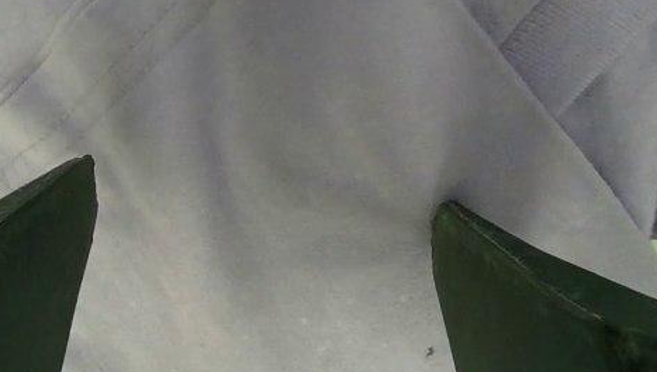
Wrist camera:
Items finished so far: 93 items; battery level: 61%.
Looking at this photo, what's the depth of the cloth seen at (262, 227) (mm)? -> 166 mm
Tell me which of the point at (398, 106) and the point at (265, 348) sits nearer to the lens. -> the point at (398, 106)
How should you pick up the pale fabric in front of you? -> Pinch a raised fold or an edge gently between the fingertips and lift slowly so the fabric doesn't snag or slip.
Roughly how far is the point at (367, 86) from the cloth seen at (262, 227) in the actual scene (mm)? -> 50 mm
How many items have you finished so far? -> I have finished 93 items so far.
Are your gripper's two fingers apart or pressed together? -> They are apart, with a wide gap between them.
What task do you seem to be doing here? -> It looks like I'm handling a pale garment or cloth, perhaps to pick it up or fold it, though the exact task isn't certain.
